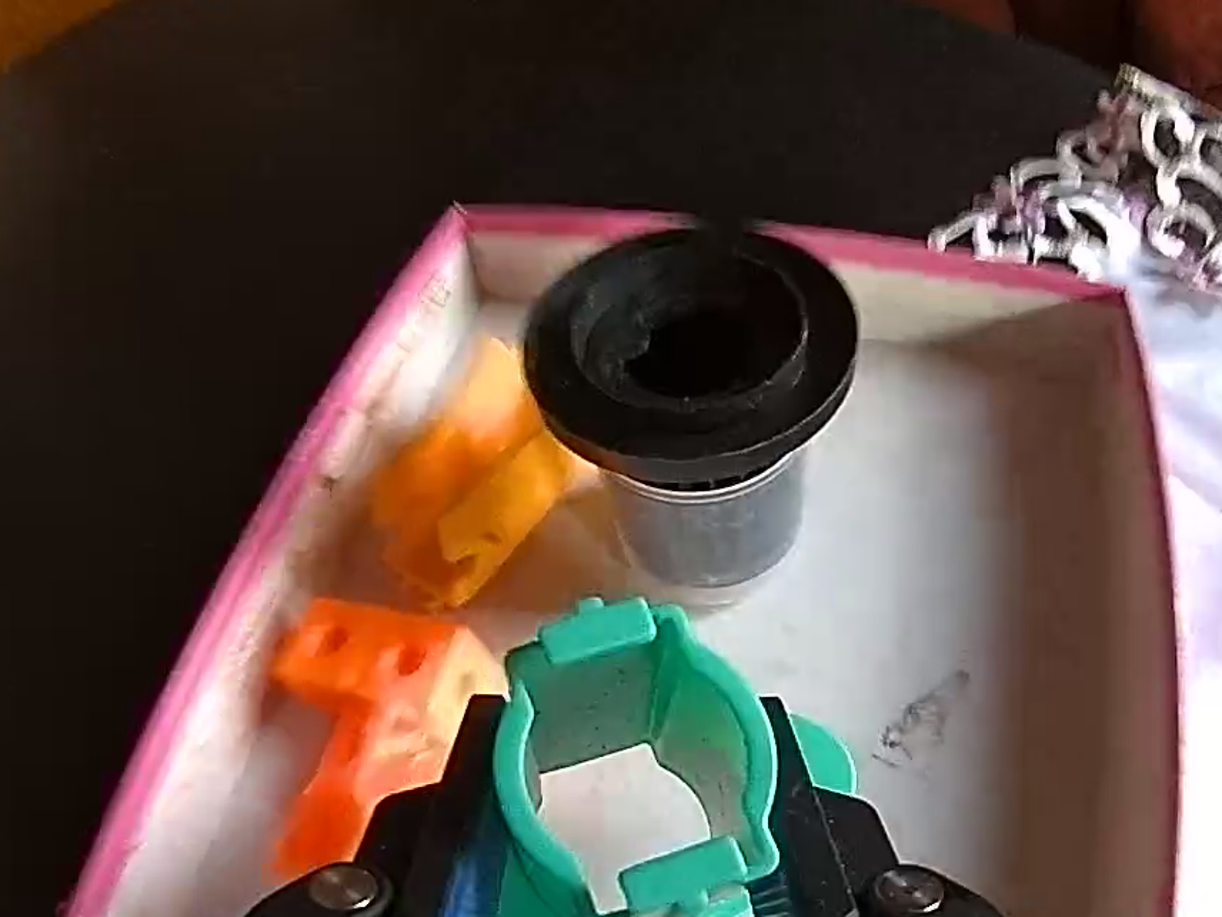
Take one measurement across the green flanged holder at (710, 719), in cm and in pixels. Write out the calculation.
True span ≈ 3.0 cm
Opposite edges: (496, 786), (774, 786)
Apparent span = 774 - 496 = 278 px
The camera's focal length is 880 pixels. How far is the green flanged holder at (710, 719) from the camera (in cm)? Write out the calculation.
Depth = focal length * true span / apparent span = 880 * 3.0 / 278 = 9.5 cm
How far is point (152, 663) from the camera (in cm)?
19.9
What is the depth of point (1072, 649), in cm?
16.9
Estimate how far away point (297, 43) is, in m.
0.411
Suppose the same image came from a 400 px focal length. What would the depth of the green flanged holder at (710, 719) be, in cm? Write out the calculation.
Depth = focal length * true span / apparent span = 400 * 3.0 / 278 = 4.3 cm
